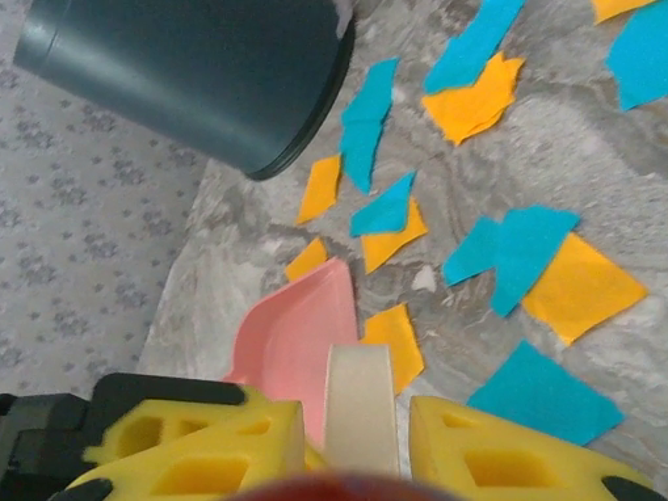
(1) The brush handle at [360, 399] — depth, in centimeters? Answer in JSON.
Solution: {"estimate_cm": 10.3}
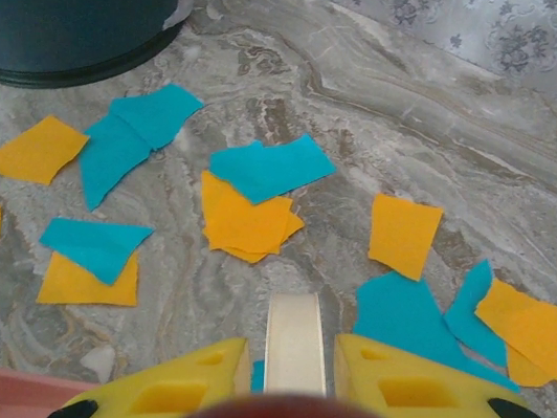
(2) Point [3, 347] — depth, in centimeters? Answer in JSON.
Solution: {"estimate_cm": 24.7}
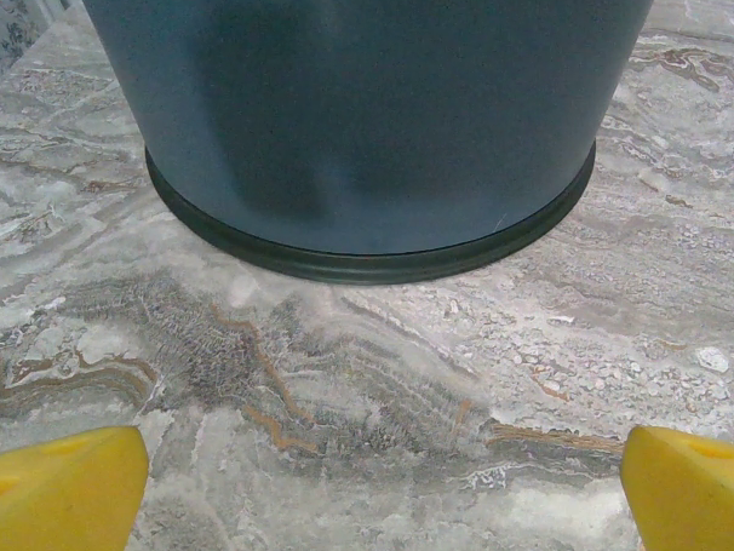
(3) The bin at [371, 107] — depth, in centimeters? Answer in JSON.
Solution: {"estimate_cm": 13.6}
